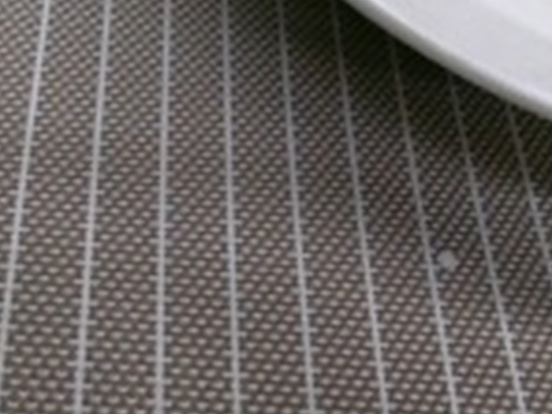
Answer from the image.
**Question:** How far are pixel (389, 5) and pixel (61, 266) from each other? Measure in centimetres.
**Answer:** 7.0 centimeters

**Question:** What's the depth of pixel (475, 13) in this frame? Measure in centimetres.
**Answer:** 15.3 centimeters

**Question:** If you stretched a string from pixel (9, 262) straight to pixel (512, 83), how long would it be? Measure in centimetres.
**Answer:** 8.7 centimeters

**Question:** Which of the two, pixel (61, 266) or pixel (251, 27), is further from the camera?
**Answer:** Pixel (251, 27)

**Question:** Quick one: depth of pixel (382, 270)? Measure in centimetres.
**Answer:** 15.2 centimeters

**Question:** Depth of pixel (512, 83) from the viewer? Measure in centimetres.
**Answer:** 13.2 centimeters

